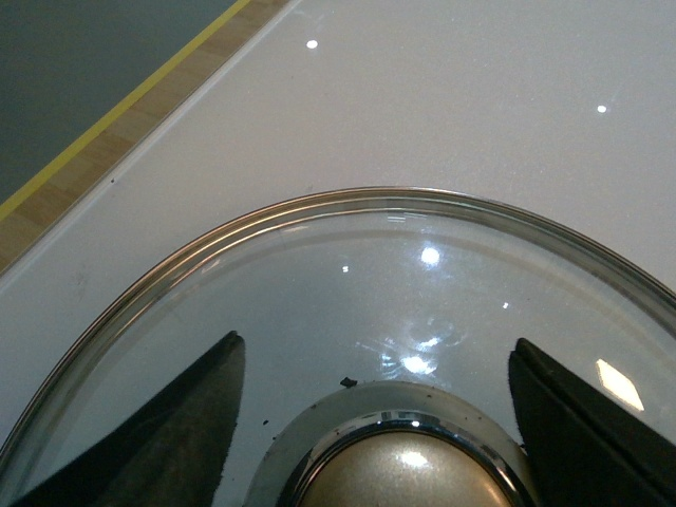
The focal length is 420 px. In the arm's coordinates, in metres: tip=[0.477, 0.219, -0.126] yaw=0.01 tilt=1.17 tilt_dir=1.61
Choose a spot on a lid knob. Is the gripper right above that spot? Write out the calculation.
Lid knob: at (407, 475)
Where the gripper would land: (370, 416)
Gap right in the image ≈ 0.004 m
Gap up in the image ≈ -0.031 m
Image right, in the arm's axes = (cos(yaw), sin(yaw)) = (cos(0.01), sin(0.01)) = (1.000, 0.010)
Image up, in the arm's axes = (-sin(yaw), cos(yaw)) = (-0.010, 1.000)
Move = gap right × image right + gap up × image up = 0.004 × (1.000, 0.010) + (-0.031) × (-0.010, 1.000) = (0.004, -0.031) m
Goal = tip + move = (0.477, 0.219) + (0.004, -0.031) = (0.481, 0.188) m
Length of the move = √(0.004² + (-0.031)²) = 0.031 m
Lined up (within 0.02 m)? 0.031 ≥ 0.02, so no
